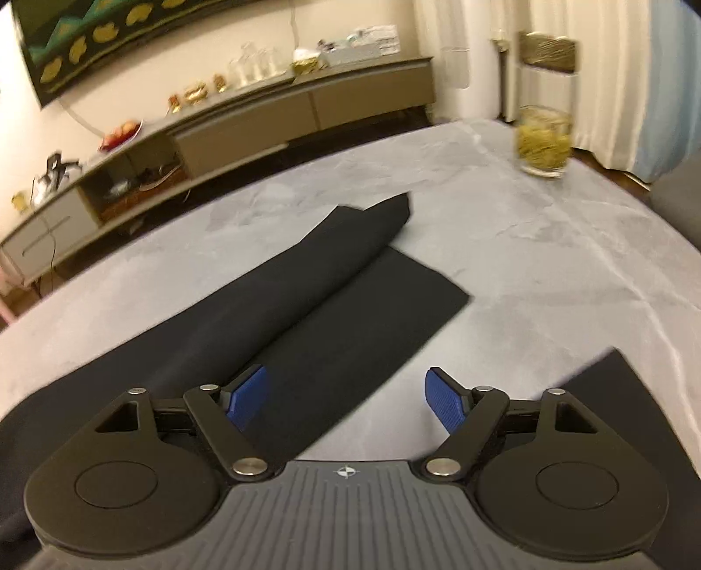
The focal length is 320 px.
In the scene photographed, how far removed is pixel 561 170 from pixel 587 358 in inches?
9.37

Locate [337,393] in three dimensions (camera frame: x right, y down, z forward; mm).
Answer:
(-4, 59, 185)

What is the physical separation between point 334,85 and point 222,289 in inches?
48.05

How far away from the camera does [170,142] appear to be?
1.25 m

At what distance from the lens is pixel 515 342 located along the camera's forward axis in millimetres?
184

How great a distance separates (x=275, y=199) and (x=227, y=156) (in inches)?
40.46

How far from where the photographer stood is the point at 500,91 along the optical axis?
1.41 meters

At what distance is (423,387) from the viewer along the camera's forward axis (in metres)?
0.18

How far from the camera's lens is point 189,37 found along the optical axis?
102.9 cm

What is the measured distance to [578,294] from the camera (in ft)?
0.64

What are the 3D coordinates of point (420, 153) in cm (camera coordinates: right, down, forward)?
(9.4, -17.3, 37.3)

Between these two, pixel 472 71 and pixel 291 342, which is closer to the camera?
pixel 291 342

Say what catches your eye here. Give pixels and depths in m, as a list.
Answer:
- trouser legs [332, 297]: 0.237 m
- grey worktop [548, 264]: 0.220 m

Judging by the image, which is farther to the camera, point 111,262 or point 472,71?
point 472,71

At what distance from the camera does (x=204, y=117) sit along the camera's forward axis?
107.1cm

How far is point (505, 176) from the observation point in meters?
0.31

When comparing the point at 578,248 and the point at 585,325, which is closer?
the point at 585,325

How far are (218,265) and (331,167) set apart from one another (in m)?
0.19
